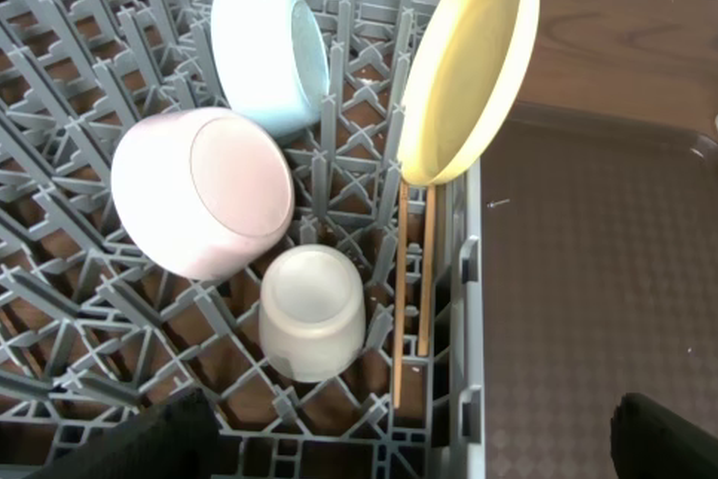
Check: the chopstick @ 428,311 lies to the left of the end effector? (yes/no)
no

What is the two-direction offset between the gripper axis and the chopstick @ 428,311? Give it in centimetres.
right 1.2, down 13.9

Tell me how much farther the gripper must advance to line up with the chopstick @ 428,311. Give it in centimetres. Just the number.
24.3

